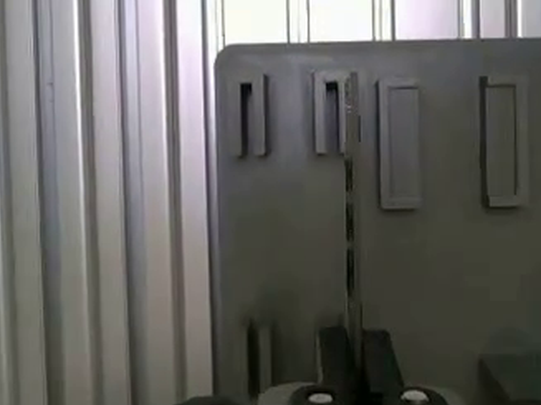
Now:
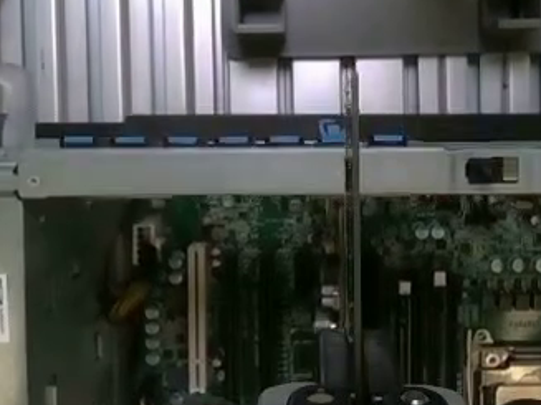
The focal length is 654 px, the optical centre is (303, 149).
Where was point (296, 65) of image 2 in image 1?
out of view
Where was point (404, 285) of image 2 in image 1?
out of view
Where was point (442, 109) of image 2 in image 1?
out of view
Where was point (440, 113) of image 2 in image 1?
out of view
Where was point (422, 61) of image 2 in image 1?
out of view
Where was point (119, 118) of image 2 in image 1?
out of view
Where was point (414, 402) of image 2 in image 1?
on the gripper
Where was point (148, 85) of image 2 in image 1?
out of view
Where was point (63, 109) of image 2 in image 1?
out of view
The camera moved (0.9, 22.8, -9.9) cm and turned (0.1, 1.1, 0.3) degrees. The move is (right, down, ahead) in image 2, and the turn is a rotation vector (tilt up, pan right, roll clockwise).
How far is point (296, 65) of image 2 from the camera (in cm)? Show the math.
In image 1: out of view, so can't triangulate
Estimated depth ~ 40.7 cm
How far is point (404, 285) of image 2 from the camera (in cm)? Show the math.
In image 1: out of view, so can't triangulate
Estimated depth ~ 37.2 cm
